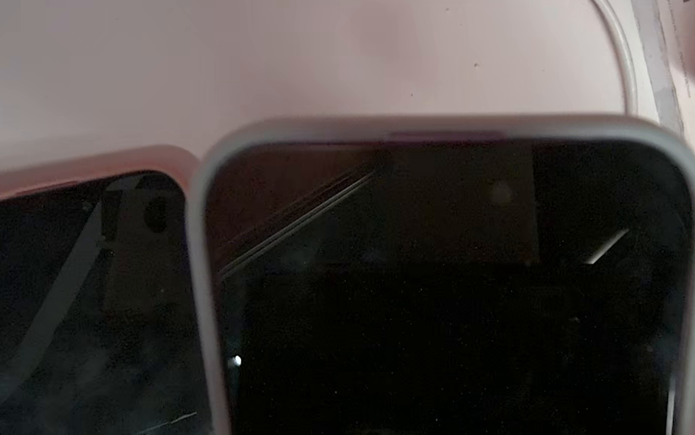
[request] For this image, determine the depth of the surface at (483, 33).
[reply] 225 millimeters
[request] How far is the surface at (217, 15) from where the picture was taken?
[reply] 196 millimeters
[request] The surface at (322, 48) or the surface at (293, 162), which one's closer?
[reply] the surface at (293, 162)
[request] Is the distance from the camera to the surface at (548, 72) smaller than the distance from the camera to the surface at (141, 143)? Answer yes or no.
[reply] no
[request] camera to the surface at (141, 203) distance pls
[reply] 179 millimeters
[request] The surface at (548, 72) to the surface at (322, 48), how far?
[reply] 110 millimeters
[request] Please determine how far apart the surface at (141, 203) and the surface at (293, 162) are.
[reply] 123 millimeters
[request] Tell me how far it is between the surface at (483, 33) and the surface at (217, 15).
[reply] 111 millimeters
